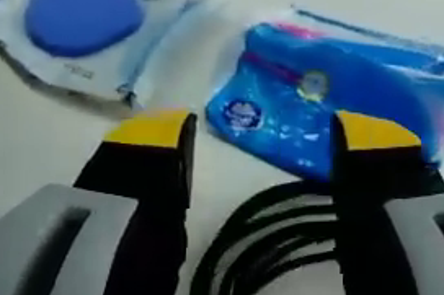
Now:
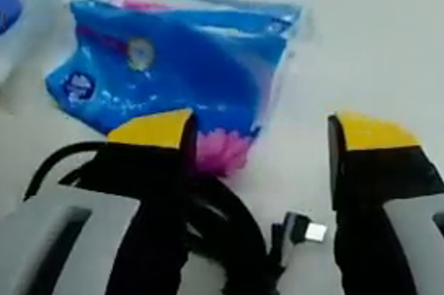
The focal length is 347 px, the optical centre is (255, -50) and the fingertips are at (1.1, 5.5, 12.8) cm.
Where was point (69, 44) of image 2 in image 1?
[229, 69]
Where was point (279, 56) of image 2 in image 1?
out of view
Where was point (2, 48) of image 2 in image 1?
[142, 66]
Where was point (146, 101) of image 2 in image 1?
[319, 133]
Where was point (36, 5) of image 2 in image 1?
[166, 15]
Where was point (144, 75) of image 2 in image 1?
[319, 107]
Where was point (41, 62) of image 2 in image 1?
[189, 85]
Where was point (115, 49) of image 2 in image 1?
[285, 78]
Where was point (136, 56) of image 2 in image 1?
[309, 86]
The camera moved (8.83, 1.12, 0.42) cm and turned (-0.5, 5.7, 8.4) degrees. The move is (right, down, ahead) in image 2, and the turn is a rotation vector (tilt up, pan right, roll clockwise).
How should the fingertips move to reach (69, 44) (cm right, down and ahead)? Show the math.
Match in image 1: (229, 69)
Lens distortion: too large to triangulate
Depth by eye ≈ 19.1 cm
Right of the camera ≈ -11.8 cm
Down from the camera ≈ 6.0 cm
Offset = (right, down, depth) − fingertips = (-11.8, 6.0, 19.1) − (1.1, 5.5, 12.8) = (-12.9, 0.5, 6.3) cm
Between the fingers? no
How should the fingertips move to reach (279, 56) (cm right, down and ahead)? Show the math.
Match in image 1: out of view, so can't triangulate
Depth by eye ≈ 15.9 cm
Right of the camera ≈ 1.2 cm
Down from the camera ≈ 5.0 cm
Offset = (right, down, depth) − fingertips = (1.2, 5.0, 15.9) − (1.1, 5.5, 12.8) = (0.1, -0.5, 3.1) cm
Between the fingers? no
